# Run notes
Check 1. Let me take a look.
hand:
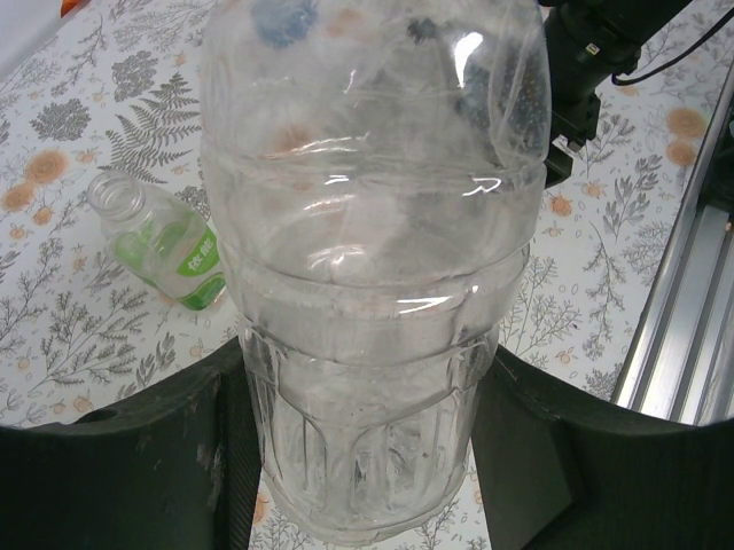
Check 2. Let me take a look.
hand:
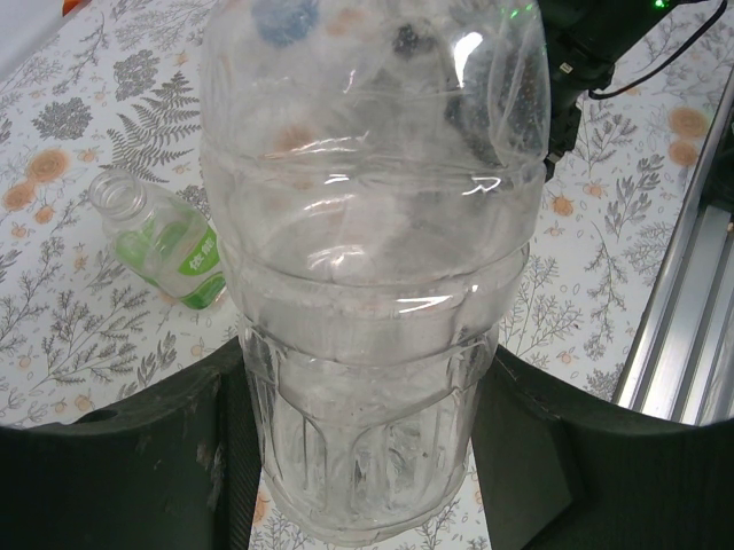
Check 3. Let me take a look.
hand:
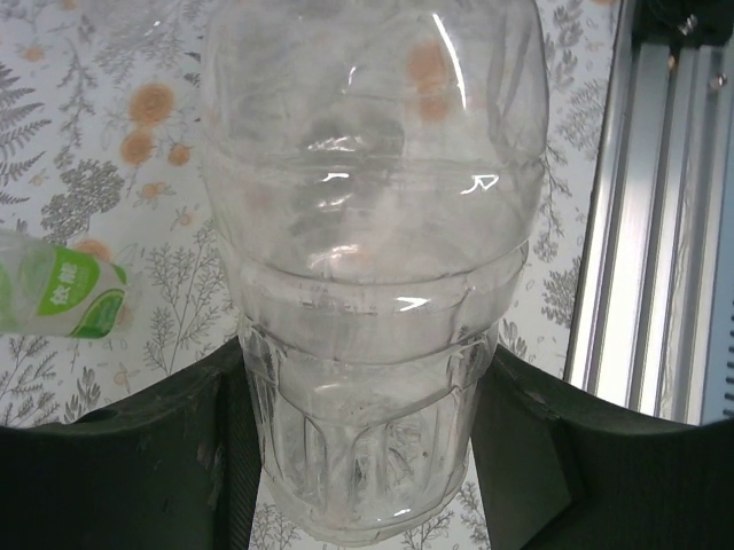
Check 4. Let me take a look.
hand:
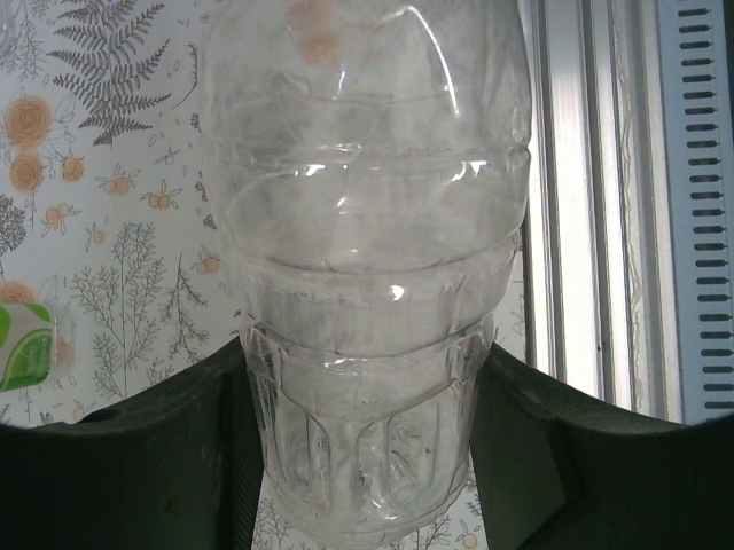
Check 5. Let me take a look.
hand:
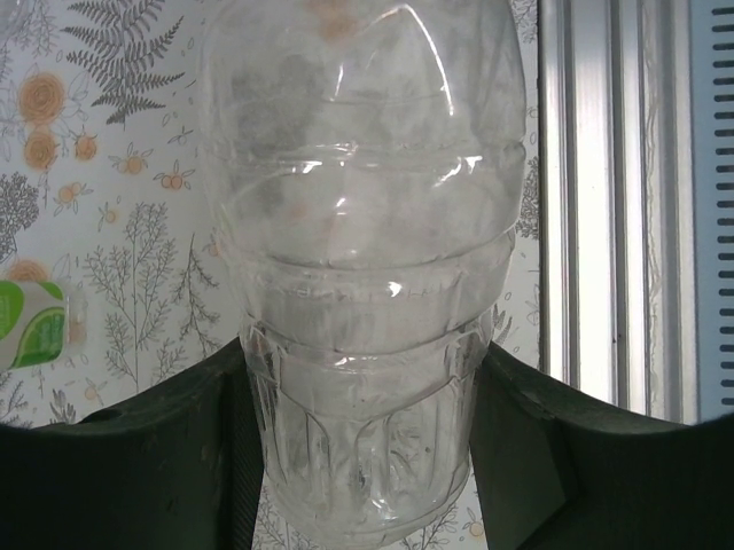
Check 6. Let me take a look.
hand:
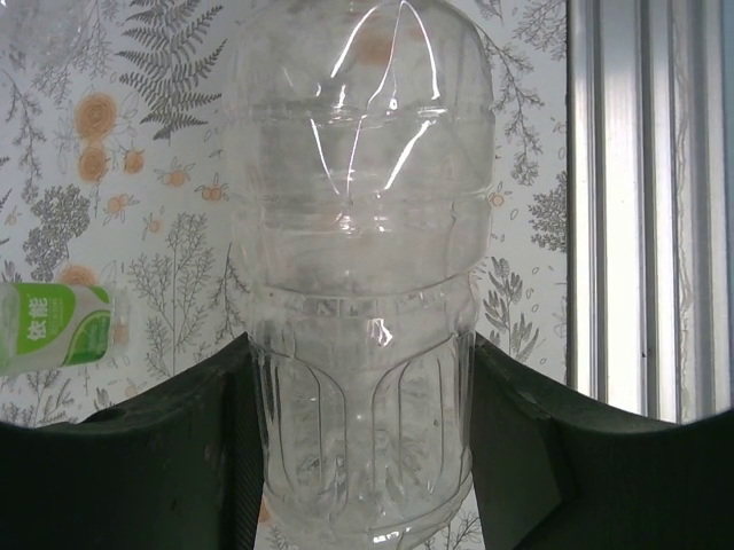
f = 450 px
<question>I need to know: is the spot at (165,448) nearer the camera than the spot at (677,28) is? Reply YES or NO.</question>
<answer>YES.</answer>
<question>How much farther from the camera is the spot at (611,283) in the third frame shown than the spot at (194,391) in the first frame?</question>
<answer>23.8 centimetres.</answer>
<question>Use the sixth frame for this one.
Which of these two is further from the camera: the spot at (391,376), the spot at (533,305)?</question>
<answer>The spot at (533,305).</answer>
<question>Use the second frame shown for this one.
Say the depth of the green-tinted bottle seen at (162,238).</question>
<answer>28.8 centimetres.</answer>
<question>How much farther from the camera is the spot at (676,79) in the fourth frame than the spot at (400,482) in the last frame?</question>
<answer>19.0 centimetres.</answer>
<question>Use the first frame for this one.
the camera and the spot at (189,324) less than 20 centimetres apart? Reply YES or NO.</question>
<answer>NO.</answer>
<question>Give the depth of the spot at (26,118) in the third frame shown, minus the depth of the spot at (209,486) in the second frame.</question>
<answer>30.5 centimetres.</answer>
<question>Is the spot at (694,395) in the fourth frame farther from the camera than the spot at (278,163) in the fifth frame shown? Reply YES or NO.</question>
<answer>YES.</answer>
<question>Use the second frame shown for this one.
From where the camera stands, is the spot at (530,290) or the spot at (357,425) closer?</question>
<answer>The spot at (357,425).</answer>
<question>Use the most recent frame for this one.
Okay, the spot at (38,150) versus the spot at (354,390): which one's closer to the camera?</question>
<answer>The spot at (354,390).</answer>
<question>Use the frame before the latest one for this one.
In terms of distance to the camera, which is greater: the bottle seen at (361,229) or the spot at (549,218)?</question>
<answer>The spot at (549,218).</answer>
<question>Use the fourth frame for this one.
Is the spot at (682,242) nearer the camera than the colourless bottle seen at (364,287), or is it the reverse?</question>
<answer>The colourless bottle seen at (364,287).</answer>
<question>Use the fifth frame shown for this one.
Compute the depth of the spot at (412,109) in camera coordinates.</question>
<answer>8.6 centimetres.</answer>
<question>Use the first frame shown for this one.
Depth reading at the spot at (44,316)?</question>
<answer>39.8 centimetres.</answer>
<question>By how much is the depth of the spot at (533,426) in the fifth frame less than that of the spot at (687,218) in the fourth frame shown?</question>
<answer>20.8 centimetres.</answer>
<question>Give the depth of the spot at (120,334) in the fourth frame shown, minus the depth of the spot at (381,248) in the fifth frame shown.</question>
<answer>24.3 centimetres.</answer>
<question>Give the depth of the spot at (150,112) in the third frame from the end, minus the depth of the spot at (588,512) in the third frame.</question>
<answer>27.4 centimetres.</answer>
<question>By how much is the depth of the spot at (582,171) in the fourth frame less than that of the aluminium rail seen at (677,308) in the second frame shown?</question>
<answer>9.1 centimetres.</answer>
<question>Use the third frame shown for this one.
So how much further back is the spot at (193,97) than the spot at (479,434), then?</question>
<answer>26.5 centimetres.</answer>
